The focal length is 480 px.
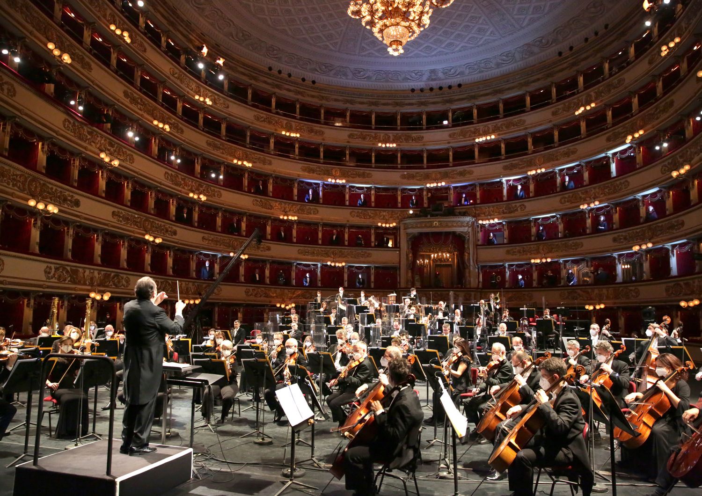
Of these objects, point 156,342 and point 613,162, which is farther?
point 613,162

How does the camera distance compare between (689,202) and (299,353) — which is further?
(689,202)

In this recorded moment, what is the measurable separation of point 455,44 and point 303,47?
9958mm

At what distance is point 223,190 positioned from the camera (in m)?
28.0

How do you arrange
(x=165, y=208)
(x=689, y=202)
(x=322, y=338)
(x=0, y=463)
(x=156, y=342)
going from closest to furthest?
(x=156, y=342)
(x=0, y=463)
(x=322, y=338)
(x=689, y=202)
(x=165, y=208)

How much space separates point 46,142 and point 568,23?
27.6 m

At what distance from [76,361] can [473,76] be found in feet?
103

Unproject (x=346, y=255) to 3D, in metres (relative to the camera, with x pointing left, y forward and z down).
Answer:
(0.29, 31.70, 0.48)

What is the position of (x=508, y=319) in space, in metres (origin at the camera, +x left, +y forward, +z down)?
(-6.65, 20.16, 3.01)

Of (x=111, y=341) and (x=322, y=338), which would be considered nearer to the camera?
(x=111, y=341)

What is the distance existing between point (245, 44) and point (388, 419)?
98.4 ft

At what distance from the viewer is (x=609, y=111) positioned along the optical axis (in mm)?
26188

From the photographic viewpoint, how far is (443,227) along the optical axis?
30.2 meters

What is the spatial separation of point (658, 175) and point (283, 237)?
67.4ft

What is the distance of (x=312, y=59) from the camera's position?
106ft

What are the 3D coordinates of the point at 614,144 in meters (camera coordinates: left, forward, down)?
(-13.77, 25.03, -5.40)

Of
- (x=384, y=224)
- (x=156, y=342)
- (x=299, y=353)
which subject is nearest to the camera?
(x=156, y=342)

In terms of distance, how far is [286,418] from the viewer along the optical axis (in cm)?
986

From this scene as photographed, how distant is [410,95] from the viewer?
3428 centimetres

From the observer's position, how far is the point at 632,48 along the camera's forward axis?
25047mm

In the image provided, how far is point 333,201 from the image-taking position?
33125 millimetres

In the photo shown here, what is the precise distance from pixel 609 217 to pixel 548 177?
4882 mm

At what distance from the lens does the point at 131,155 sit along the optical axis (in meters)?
21.7
